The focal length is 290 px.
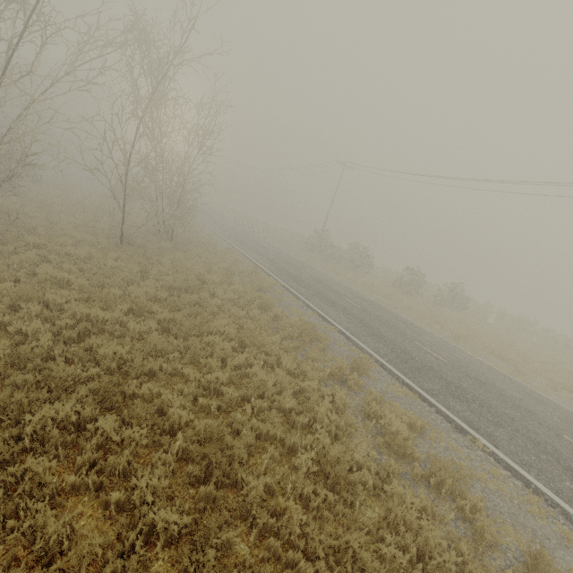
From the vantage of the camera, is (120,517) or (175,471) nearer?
(120,517)

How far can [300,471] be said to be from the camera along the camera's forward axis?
5.13 meters

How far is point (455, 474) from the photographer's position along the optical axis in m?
6.50

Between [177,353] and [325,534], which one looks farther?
[177,353]

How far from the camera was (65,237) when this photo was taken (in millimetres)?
13578

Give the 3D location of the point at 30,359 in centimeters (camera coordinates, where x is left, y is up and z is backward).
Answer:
(549, -157, -615)

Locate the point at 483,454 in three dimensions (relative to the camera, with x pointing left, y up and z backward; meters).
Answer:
(-5.17, -4.40, -7.51)

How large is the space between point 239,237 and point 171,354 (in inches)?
996

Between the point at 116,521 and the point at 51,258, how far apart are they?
438 inches

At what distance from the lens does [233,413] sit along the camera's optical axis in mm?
6406

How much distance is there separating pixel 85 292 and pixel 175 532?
8.17 metres

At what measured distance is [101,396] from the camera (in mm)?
5695

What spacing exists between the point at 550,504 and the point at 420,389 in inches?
150

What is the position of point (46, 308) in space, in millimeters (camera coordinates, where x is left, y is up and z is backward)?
(7158, -653, -8531)

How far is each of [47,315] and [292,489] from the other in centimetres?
785

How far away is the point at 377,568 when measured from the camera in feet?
13.5

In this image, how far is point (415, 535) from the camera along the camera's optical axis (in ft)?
16.0

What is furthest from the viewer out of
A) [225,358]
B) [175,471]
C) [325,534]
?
[225,358]

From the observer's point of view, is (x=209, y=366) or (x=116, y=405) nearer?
(x=116, y=405)

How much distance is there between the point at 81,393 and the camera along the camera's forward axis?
5402mm

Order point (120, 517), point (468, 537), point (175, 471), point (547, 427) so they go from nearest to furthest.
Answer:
point (120, 517)
point (175, 471)
point (468, 537)
point (547, 427)
